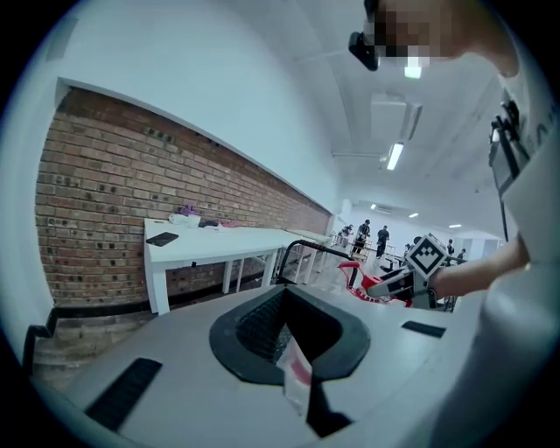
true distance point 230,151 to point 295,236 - 1.2 meters
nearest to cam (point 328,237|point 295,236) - point 295,236
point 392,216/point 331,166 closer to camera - point 331,166
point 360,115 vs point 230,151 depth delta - 0.8 meters
